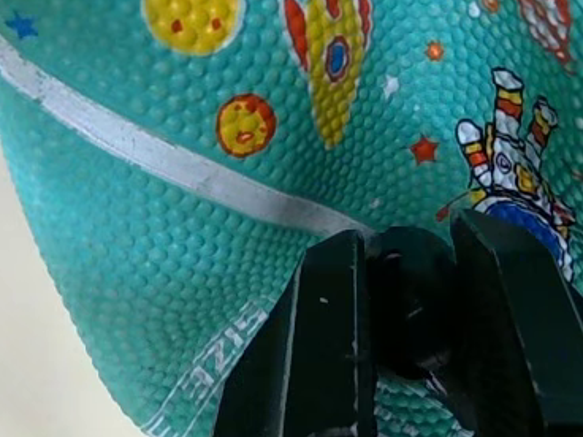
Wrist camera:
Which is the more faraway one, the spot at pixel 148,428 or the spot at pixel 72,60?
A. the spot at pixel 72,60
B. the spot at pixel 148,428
B. the spot at pixel 148,428
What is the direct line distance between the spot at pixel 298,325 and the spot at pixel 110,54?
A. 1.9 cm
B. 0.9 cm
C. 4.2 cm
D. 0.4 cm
C. 4.2 cm
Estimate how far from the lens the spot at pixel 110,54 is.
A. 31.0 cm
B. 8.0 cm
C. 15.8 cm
B. 8.0 cm
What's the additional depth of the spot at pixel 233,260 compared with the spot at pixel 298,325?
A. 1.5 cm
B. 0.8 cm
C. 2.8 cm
C. 2.8 cm
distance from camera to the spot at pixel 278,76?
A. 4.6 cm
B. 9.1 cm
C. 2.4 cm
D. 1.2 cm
B. 9.1 cm
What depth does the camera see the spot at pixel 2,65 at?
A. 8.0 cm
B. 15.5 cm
A. 8.0 cm
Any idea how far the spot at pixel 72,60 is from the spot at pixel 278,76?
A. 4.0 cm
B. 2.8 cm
B. 2.8 cm
